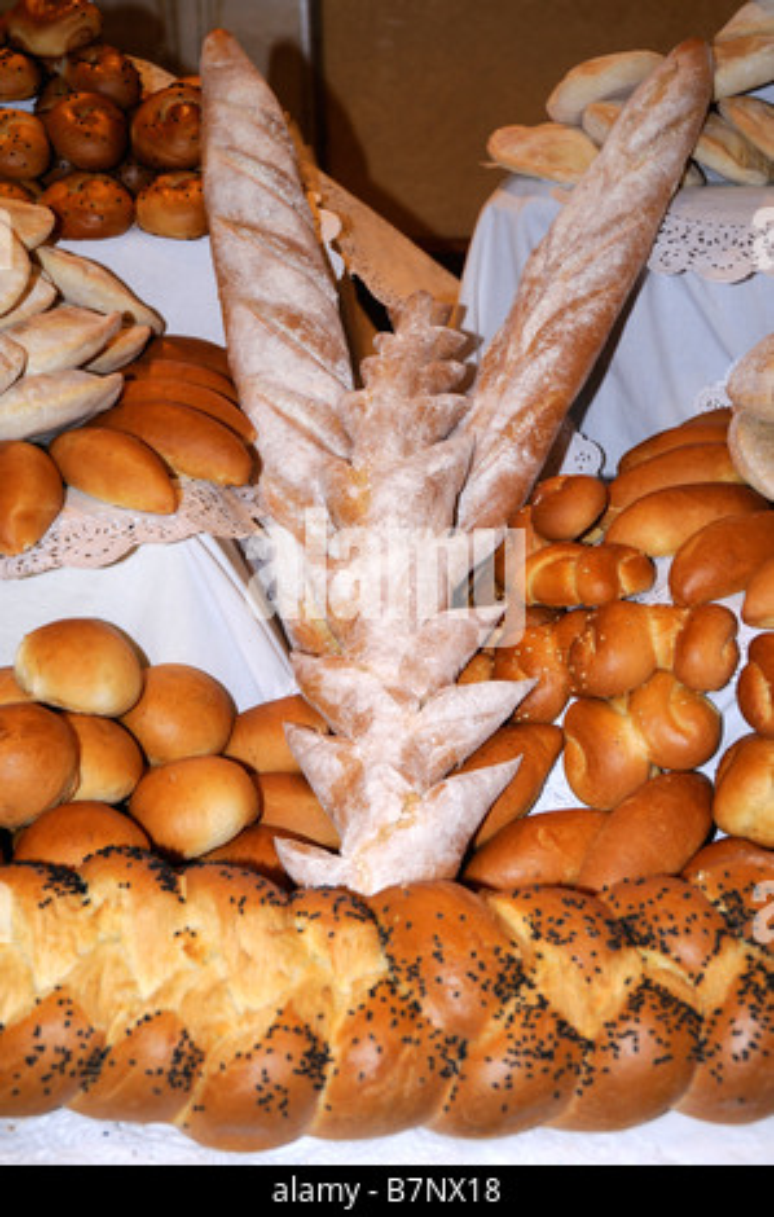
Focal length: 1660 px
Between the shiny glazed roll at 169,128 and the bread roll at 187,441, the lens is nearest to the bread roll.
The depth of the small bread bun at 76,835 is 3.5 feet.
The long crusty baguette at 578,283 is at a depth of 4.3 feet.
